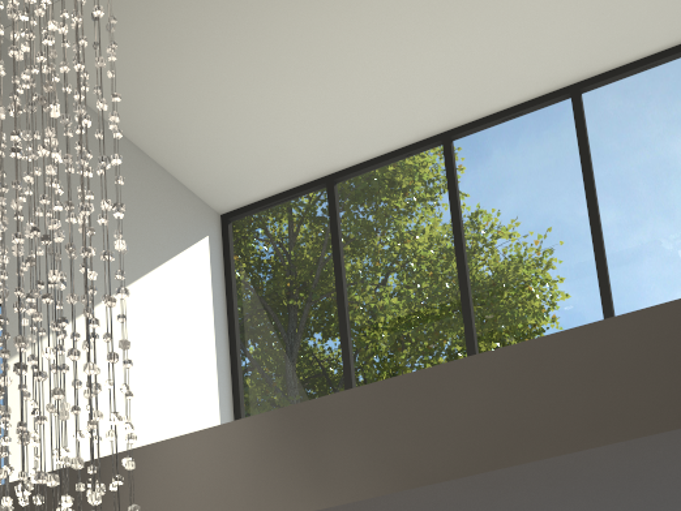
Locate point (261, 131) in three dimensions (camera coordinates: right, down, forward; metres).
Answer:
(-0.52, -0.77, 7.82)

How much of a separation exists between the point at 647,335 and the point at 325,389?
3.59m

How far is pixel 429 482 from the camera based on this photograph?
4.50 metres

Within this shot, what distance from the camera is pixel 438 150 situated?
8.02m

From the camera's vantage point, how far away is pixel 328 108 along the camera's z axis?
7.69 meters

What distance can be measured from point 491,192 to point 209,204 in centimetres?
208

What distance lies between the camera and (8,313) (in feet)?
19.7

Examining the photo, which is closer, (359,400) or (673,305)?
(673,305)

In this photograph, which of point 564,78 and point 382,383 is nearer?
point 382,383

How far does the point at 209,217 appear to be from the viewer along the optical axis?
8474mm

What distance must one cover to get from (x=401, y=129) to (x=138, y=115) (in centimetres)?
171

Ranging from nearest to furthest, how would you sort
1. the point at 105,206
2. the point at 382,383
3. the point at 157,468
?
the point at 105,206
the point at 382,383
the point at 157,468

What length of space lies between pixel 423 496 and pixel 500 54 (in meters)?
3.54

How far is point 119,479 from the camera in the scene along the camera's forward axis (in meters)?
3.53

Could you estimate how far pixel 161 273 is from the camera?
24.9 feet

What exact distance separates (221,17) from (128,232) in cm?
141

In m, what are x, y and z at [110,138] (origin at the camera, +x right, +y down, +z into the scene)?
(-1.46, -0.70, 7.55)

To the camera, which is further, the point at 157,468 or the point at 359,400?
the point at 157,468

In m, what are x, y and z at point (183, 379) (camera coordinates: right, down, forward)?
(-1.03, 0.79, 7.42)

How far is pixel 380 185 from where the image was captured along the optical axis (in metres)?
8.12

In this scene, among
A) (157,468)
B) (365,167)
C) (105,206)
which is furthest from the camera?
(365,167)

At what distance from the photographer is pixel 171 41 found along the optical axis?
701 cm

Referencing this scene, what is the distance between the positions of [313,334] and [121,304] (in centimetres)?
145
